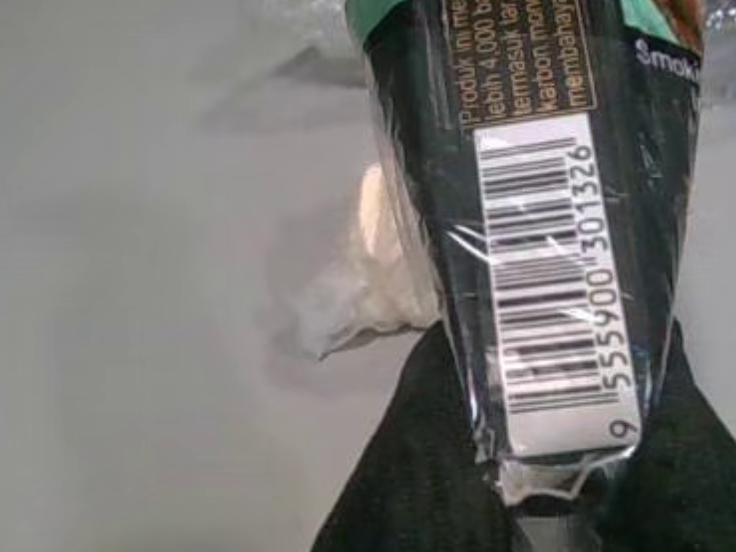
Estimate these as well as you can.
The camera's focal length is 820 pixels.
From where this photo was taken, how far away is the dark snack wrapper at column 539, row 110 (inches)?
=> around 2.9 inches
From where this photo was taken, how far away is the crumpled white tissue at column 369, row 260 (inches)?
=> around 8.1 inches
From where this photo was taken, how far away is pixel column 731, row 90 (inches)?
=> around 10.4 inches
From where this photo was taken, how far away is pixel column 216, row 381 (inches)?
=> around 8.6 inches
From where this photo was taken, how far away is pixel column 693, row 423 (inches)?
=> around 2.5 inches
